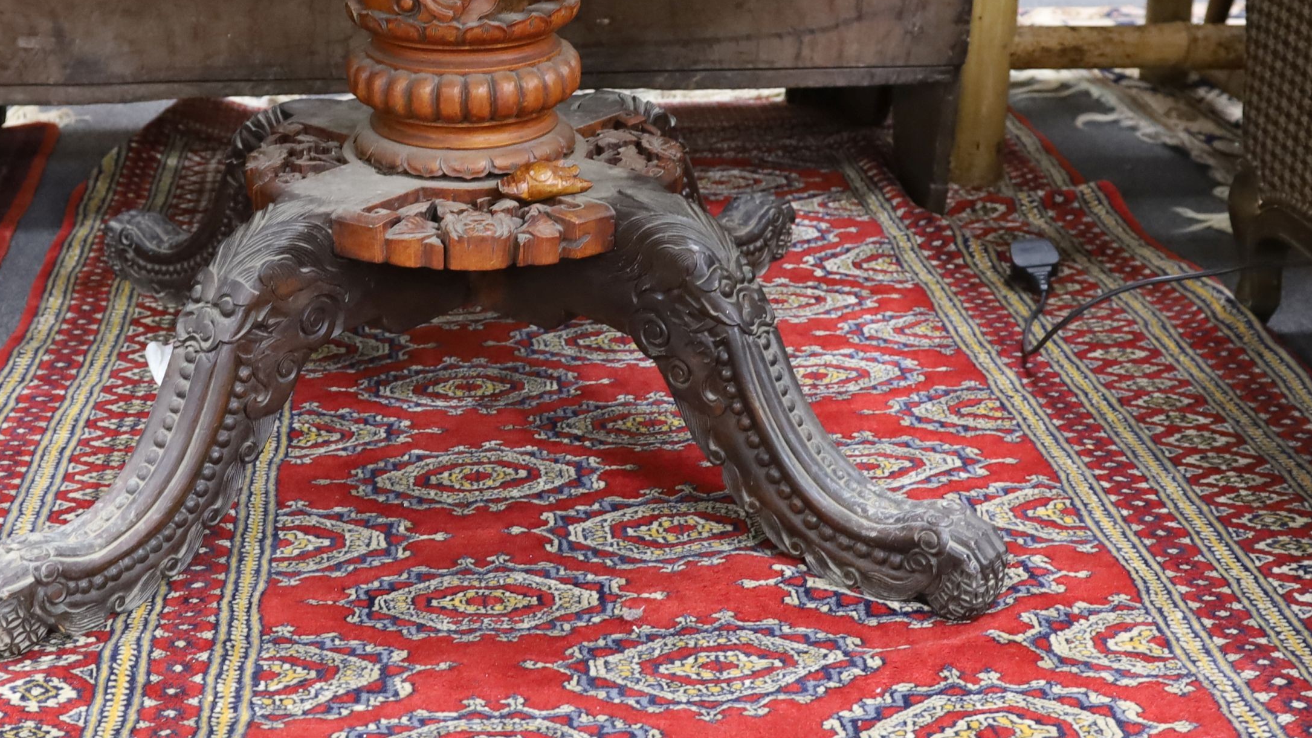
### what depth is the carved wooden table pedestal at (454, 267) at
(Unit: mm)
approx. 1797 mm

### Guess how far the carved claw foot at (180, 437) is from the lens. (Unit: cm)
approx. 176.7 cm

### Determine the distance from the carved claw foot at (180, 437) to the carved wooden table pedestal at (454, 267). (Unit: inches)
approx. 8.8 in

